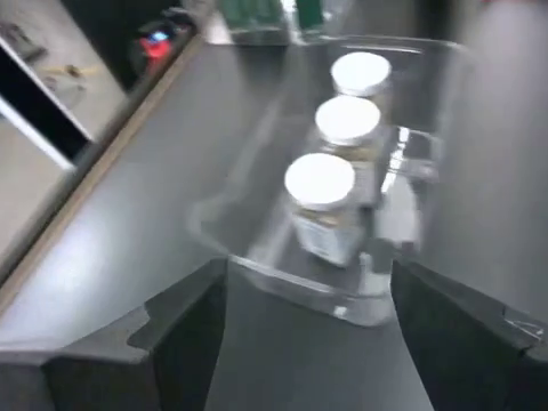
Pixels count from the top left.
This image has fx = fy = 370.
Find the true width of the white-lidded jar at column 321, row 175. Use mm.

About 52 millimeters.

i need the depth for the white-lidded jar at column 321, row 175
Use mm.

About 277 millimeters.

